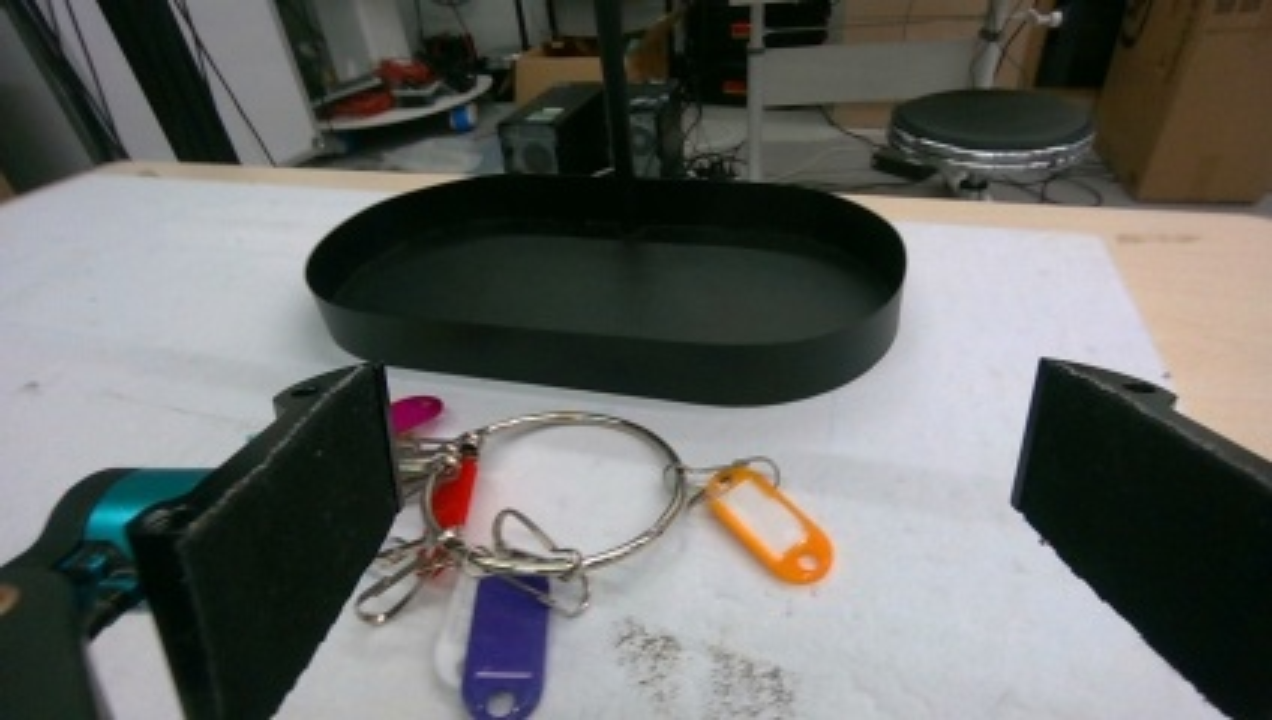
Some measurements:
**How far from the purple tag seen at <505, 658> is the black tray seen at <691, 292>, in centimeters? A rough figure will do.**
20 centimeters

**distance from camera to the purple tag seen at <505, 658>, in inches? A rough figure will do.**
7 inches

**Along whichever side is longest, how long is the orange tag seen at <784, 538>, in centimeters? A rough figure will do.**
5 centimeters

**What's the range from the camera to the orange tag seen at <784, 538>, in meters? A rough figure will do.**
0.21 meters

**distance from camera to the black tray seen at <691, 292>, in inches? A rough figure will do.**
13 inches

